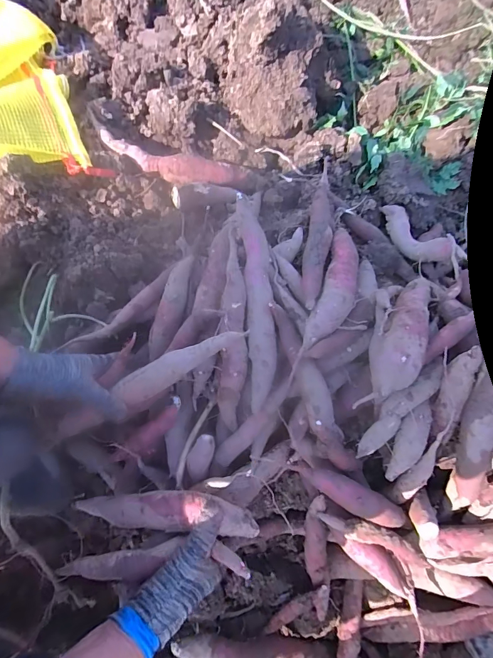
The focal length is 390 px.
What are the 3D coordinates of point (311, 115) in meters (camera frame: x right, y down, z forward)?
(0.110, -0.361, 0.659)

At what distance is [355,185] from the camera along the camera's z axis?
65.0cm

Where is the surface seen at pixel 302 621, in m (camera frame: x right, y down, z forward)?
(0.070, 0.370, 0.492)

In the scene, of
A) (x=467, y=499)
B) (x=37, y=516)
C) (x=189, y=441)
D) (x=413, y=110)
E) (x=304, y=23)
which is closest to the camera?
(x=467, y=499)

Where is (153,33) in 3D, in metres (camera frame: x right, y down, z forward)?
(-0.184, -0.587, 0.775)

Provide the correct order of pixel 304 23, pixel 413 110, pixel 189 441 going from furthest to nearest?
pixel 413 110 > pixel 304 23 > pixel 189 441

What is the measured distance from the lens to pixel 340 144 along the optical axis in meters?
0.63

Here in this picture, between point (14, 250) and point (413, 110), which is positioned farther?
point (413, 110)

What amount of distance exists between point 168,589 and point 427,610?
324 millimetres

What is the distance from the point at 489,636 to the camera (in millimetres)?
463

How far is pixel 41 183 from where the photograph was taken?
527mm

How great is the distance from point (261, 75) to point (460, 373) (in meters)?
0.54

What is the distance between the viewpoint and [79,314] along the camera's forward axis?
1.709 feet

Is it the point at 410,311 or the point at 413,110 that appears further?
the point at 413,110

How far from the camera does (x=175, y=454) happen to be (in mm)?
468

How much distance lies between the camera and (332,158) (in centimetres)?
64.8

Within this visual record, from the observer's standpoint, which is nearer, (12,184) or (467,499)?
(467,499)

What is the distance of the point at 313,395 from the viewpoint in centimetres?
42.9

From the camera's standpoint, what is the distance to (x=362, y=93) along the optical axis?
755 mm

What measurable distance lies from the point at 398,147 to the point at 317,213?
299mm

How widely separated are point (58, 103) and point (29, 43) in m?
0.17

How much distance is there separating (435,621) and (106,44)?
1107 mm

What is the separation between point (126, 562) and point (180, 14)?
0.94 metres
